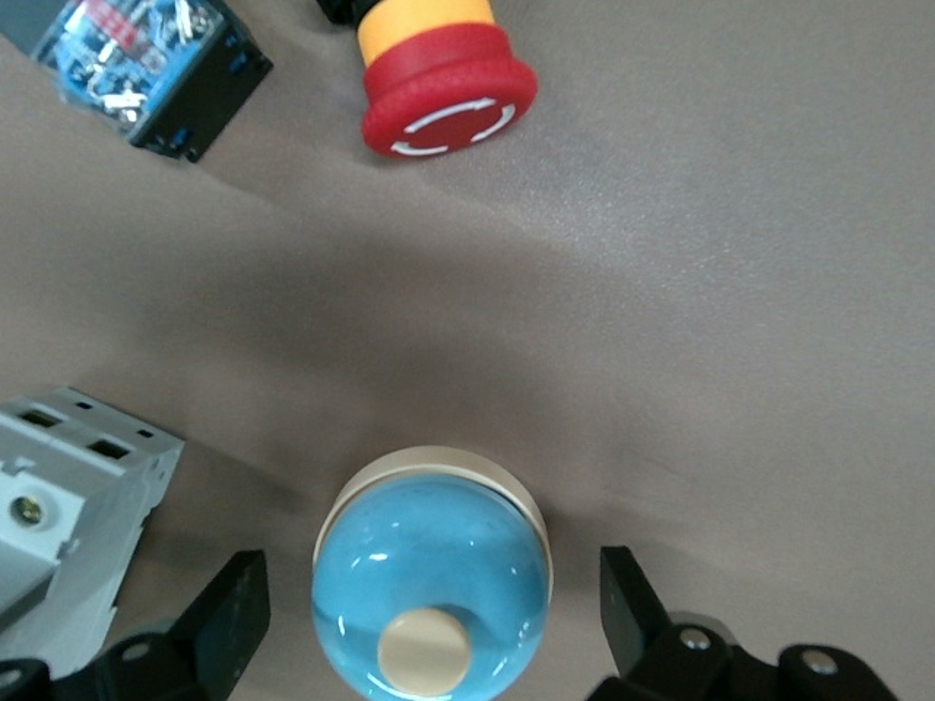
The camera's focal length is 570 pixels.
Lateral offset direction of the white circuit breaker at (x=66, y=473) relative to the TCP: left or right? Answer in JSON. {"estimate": "left"}
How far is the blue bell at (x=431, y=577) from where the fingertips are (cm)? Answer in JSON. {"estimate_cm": 4.4}
